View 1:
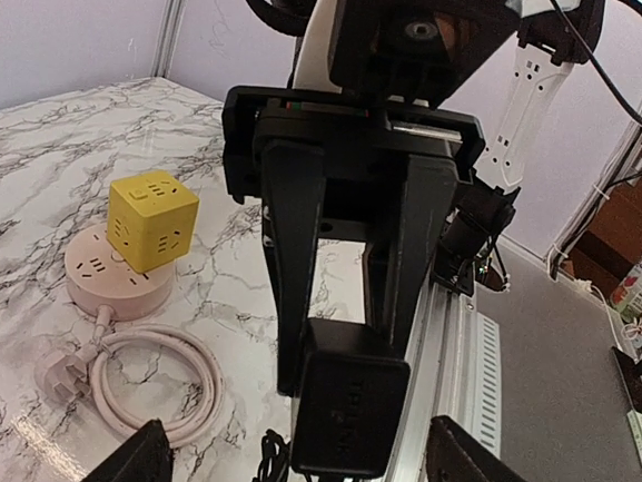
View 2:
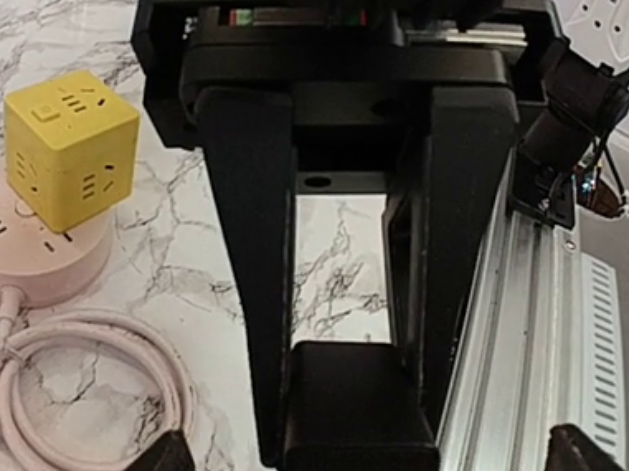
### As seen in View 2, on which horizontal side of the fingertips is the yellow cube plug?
left

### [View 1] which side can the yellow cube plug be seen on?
left

